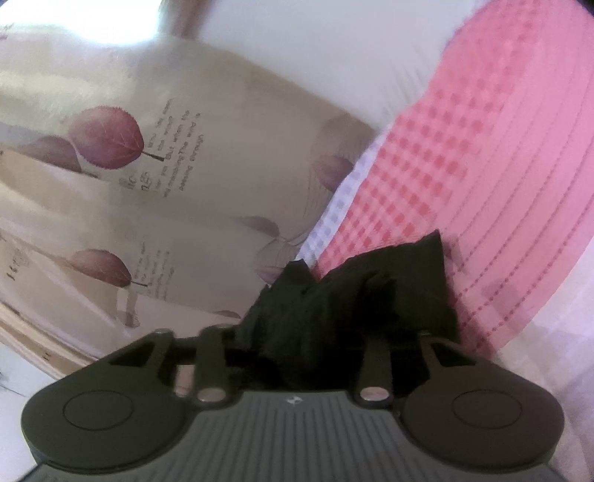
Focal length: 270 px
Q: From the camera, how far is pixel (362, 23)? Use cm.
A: 27.8 cm
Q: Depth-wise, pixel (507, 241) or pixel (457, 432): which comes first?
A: pixel (457, 432)
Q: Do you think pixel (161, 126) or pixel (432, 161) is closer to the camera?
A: pixel (432, 161)
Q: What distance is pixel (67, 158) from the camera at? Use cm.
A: 30.8 cm
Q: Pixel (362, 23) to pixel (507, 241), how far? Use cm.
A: 33.0 cm
